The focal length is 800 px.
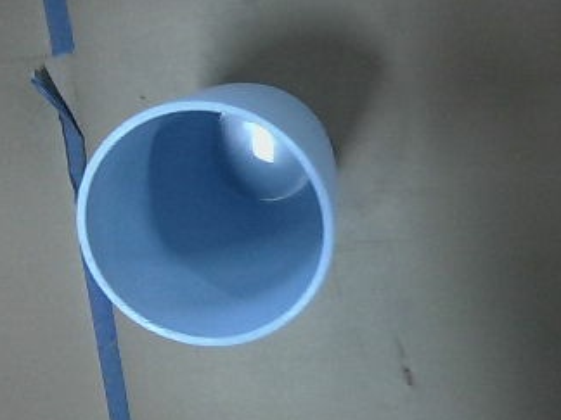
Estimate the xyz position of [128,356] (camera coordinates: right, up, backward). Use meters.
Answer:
(-0.070, -0.069, -0.392)

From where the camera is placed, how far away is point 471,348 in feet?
1.20

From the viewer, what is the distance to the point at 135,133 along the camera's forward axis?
0.884 ft

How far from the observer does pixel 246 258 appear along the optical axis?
0.32m

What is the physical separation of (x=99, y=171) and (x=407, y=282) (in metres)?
0.15

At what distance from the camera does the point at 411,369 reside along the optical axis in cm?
37.2

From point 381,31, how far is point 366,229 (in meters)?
0.09

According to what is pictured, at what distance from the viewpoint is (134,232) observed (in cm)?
29.7

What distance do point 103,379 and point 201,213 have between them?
0.11 m

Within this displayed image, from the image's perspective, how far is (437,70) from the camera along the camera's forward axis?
0.33 metres

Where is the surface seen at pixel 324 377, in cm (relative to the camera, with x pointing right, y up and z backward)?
(2.1, -7.9, -38.0)

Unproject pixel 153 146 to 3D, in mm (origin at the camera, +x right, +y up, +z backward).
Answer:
(-47, 24, -306)

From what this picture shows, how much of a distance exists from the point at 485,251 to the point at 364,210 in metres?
0.06

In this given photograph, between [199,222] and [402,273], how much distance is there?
3.69 inches

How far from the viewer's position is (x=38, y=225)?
37.7 centimetres

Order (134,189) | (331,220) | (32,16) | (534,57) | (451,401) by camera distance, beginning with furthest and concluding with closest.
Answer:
1. (451,401)
2. (32,16)
3. (534,57)
4. (134,189)
5. (331,220)

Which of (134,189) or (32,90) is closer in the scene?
(134,189)

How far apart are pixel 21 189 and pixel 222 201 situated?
9.2 cm

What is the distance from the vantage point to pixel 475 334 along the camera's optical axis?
0.36 metres

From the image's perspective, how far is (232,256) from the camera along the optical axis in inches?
12.73

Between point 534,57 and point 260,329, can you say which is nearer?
point 260,329

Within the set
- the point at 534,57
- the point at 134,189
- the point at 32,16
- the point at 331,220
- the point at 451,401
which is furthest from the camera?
the point at 451,401

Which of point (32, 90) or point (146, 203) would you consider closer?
point (146, 203)
